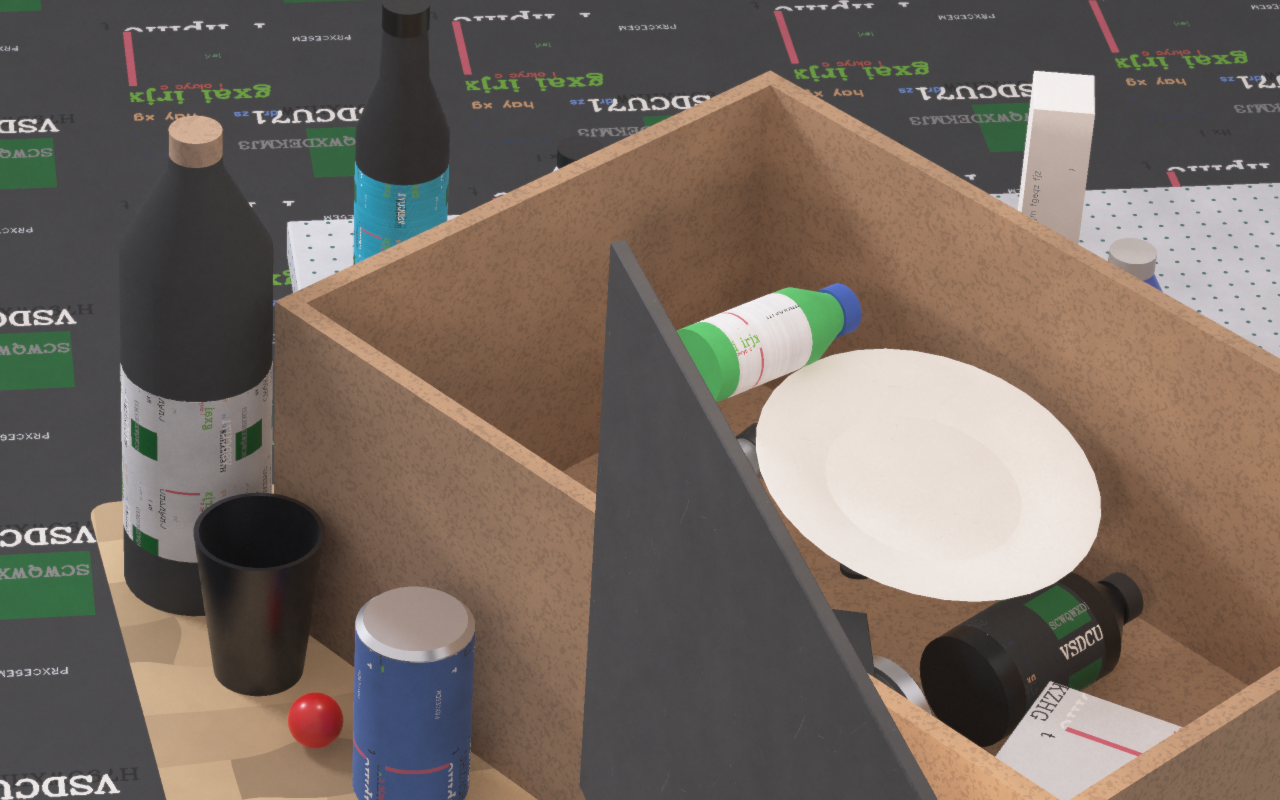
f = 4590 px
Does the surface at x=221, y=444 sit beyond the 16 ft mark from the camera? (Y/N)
N.
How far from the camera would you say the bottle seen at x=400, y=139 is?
9.5 ft.
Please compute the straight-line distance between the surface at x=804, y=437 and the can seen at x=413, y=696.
1.0 ft.
